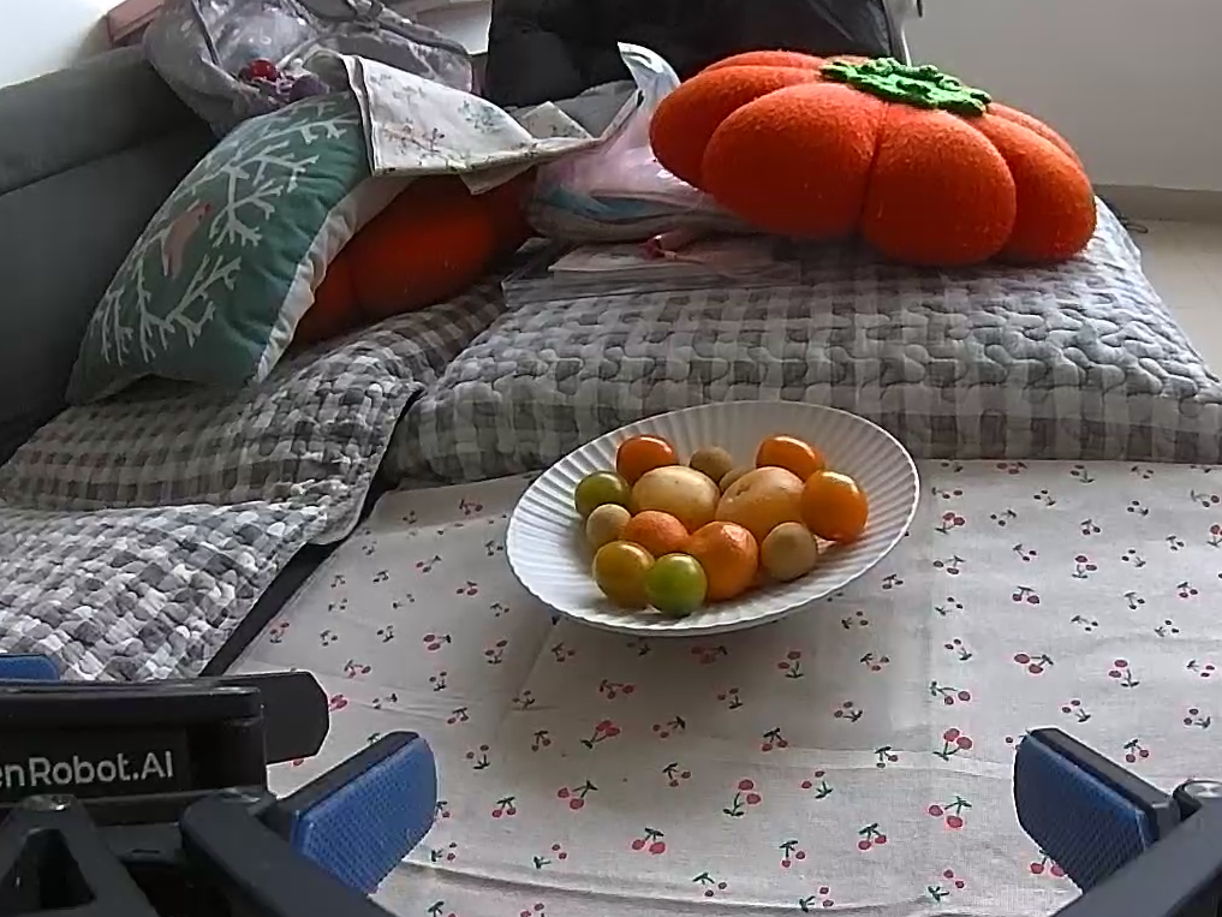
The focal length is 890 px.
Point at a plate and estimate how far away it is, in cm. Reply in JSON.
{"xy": [548, 552], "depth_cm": 45.5}
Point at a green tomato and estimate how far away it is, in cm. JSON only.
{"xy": [674, 584], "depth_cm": 39.5}
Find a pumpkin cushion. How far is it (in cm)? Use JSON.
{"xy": [901, 155], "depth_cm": 57.4}
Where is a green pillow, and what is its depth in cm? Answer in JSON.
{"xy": [221, 275], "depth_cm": 60.4}
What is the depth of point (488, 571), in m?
0.505
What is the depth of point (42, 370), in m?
0.732
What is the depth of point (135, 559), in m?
0.463
